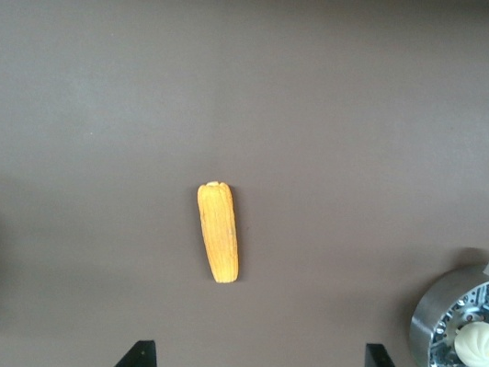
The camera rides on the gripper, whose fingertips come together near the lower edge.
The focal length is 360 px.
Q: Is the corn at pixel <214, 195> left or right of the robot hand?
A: Easy: left.
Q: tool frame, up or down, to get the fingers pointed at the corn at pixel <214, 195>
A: The gripper should go up.
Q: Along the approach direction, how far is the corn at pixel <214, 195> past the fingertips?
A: Approximately 36.5 centimetres.
